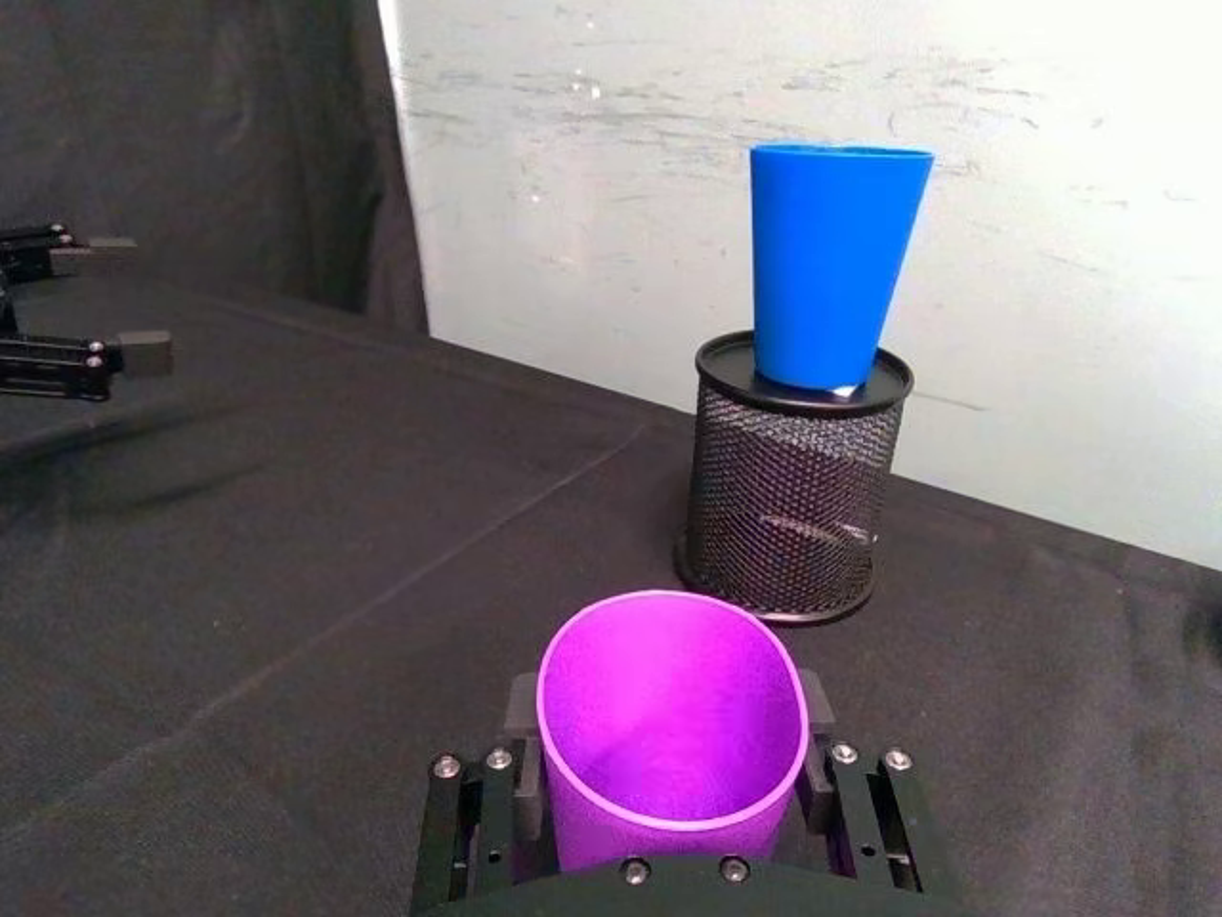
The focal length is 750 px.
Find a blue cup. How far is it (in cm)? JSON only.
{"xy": [833, 209], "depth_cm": 24.6}
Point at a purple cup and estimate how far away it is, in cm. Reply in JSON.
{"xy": [673, 705], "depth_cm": 17.2}
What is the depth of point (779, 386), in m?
0.284
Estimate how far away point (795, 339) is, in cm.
27.5
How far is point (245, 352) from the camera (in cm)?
58.5
